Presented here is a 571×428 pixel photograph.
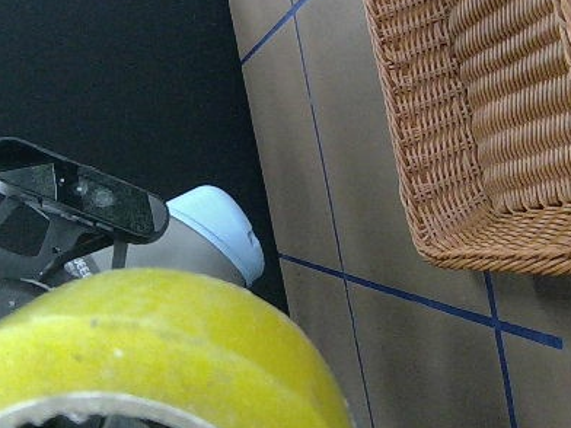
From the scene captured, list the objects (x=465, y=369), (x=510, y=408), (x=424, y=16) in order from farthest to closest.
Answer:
(x=465, y=369)
(x=510, y=408)
(x=424, y=16)

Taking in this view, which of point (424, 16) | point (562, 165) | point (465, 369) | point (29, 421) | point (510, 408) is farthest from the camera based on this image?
point (465, 369)

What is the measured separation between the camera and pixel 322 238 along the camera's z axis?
1.070 metres

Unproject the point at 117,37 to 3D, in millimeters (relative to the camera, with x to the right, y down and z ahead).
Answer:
(-326, -343, 1289)

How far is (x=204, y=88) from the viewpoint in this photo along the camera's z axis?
133.9 cm

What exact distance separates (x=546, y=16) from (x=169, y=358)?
40.5 cm

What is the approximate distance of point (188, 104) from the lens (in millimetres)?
1331

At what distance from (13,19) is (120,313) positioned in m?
1.262

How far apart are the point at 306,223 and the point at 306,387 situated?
3.308 feet

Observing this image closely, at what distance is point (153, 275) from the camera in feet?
0.531

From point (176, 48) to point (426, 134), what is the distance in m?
0.865

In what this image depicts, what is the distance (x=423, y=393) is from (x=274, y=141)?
1.896ft

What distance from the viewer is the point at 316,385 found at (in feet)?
0.466

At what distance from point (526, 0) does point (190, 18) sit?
96.8cm

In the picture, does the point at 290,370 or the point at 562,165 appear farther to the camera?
the point at 562,165

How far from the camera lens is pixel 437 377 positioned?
0.764 metres

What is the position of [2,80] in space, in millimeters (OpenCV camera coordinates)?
(-526, -247, 1235)

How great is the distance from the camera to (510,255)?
1.473 feet

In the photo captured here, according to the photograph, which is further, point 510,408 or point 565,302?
point 510,408

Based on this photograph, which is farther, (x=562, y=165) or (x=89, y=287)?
(x=562, y=165)

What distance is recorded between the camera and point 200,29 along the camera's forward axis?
133.3cm

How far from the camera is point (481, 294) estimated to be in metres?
0.629

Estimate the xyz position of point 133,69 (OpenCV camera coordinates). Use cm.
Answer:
(-29.7, -28.3, 130.0)
